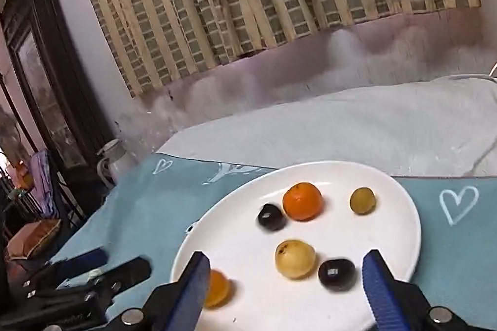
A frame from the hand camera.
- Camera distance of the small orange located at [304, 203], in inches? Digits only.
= 13.1
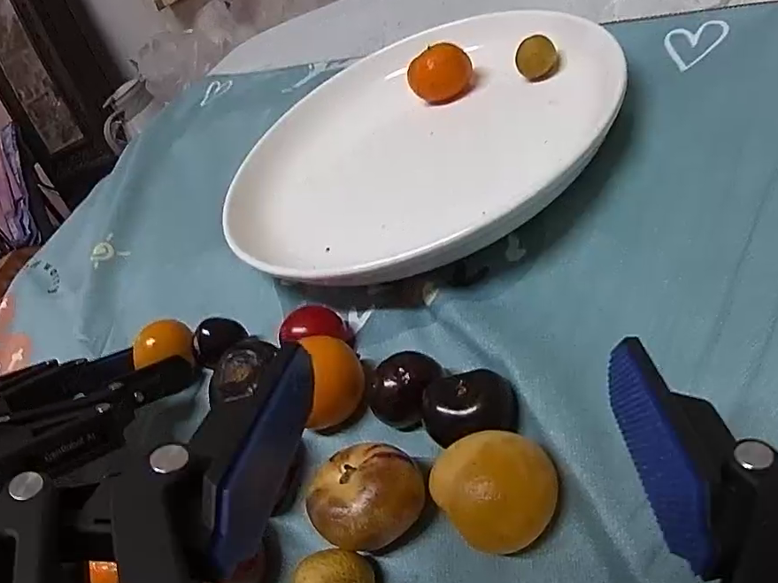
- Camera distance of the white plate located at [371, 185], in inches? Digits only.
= 13.0
